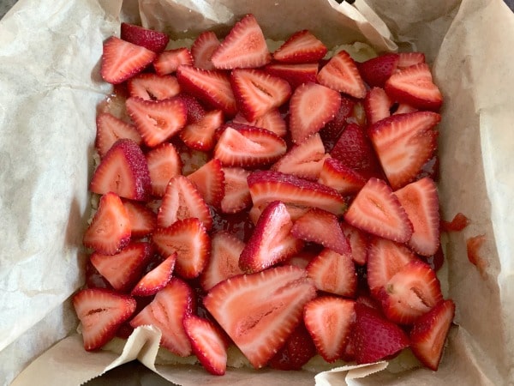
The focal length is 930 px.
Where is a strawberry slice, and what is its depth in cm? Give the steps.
Pixel: (260, 309)
Edges: (225, 331), (308, 280)
Apparent size = √((308 − 225)² + (331 − 280)²) = 97 px
True size ≈ 5.5 cm
Distance = focal length × true size / apparent size = 930 × 5.5 / 97 = 52.7 cm
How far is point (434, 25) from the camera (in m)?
0.59
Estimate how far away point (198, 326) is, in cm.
52.4
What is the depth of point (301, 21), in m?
0.60
